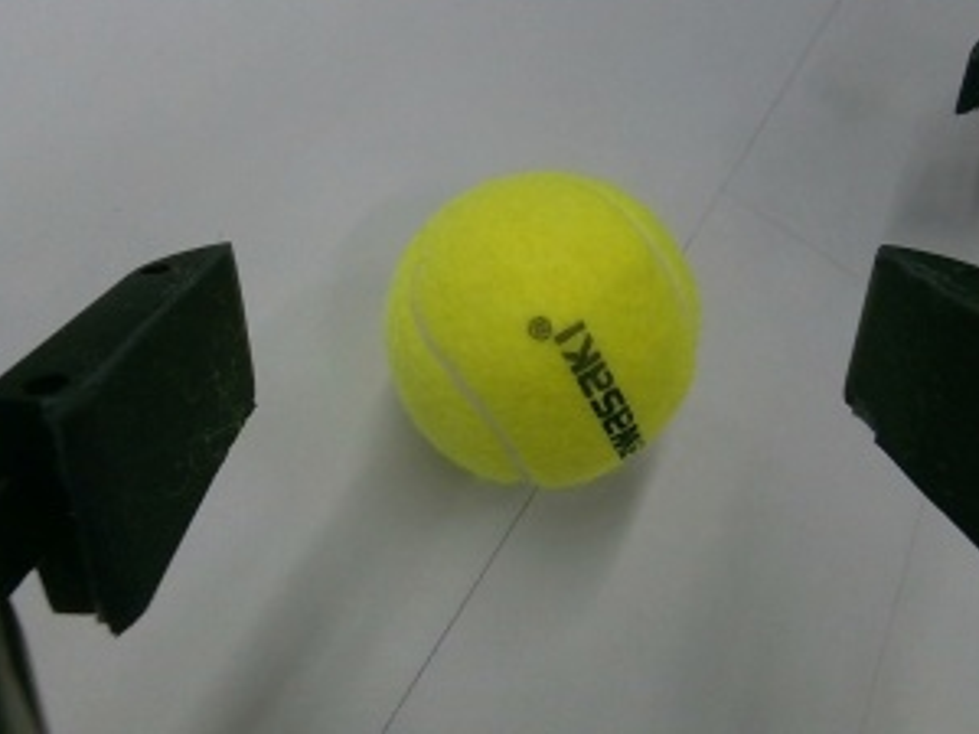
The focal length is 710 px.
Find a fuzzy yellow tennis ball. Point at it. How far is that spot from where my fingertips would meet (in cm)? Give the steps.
Where the fingertips would meet: pixel (536, 312), depth ≈ 10.8 cm
Fuzzy yellow tennis ball: pixel (543, 314), depth ≈ 12.1 cm
Forward = object depth - fingertip depth = 12.1 - 10.8 = 1.3 cm
Right of the fingertips ≈ 0.2 cm
Down from the fingertips ≈ 0.0 cm
Distance = √(forward² + right² + down²) = √(1.3² + 0.2² + 0.0²) = 1.3 cm
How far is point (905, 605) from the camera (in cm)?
17.8
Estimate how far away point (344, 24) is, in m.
0.231
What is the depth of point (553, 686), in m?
0.150
